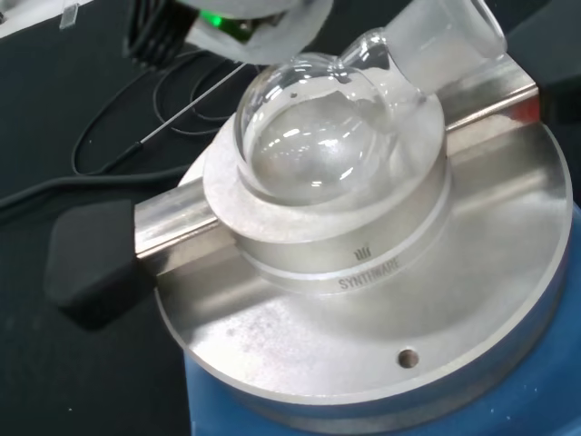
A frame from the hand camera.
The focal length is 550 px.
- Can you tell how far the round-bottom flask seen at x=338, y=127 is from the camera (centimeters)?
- Its depth is about 16.6 cm.
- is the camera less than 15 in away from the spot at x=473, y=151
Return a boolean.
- true
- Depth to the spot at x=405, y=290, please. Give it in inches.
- Estimated at 6.5 in.
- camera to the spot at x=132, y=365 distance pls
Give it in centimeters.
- That's 29.7 cm.
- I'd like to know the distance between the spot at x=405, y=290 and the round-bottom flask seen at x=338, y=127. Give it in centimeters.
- My estimate is 5.2 cm.
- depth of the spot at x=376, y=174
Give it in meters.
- Its depth is about 0.159 m.
